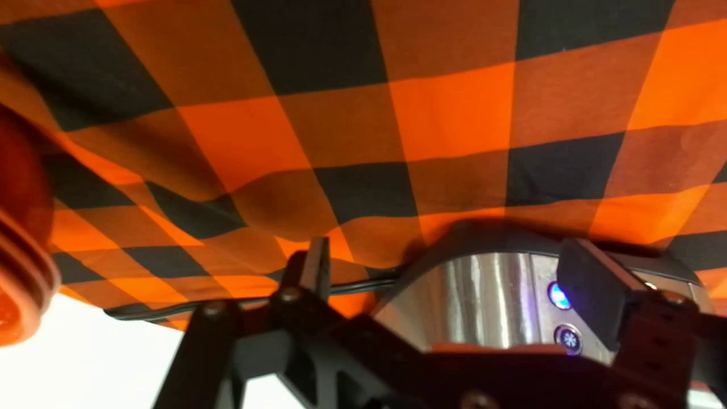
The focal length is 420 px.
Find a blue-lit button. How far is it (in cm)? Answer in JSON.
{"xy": [559, 296], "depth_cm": 17.1}
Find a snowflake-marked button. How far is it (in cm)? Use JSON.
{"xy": [568, 340], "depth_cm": 16.4}
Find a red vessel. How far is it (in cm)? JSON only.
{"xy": [23, 250], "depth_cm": 13.3}
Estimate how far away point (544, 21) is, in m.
0.118
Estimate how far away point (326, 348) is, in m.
0.094
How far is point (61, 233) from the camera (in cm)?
23.7
